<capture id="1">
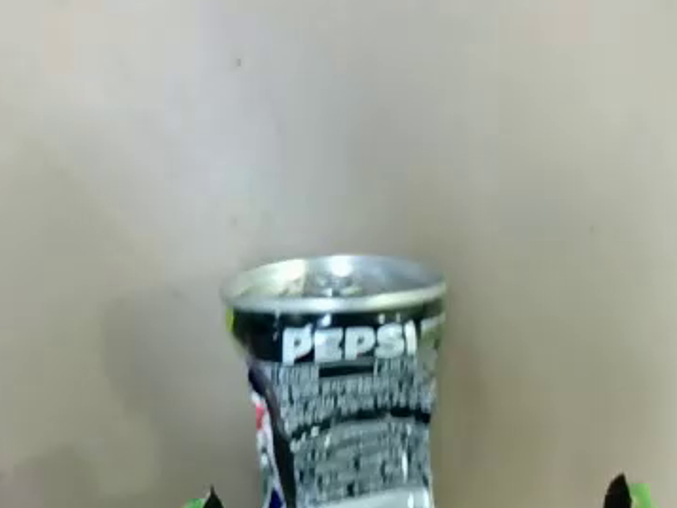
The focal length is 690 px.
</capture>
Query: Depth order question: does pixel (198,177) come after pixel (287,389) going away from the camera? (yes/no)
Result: Yes
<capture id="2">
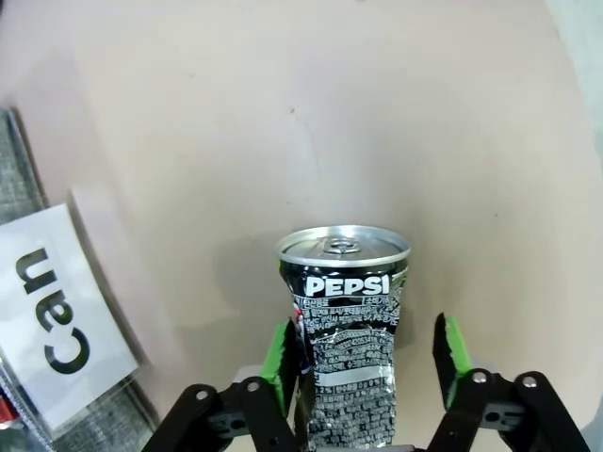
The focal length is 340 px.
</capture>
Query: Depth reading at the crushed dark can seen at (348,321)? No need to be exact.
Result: About 12 centimeters
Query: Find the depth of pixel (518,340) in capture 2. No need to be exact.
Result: About 15 centimeters
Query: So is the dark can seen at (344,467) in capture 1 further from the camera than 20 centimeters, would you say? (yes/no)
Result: No
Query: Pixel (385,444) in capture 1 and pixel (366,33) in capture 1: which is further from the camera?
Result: Pixel (366,33) in capture 1
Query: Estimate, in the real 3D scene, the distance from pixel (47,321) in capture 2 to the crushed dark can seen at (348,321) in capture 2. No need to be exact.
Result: About 15 centimeters
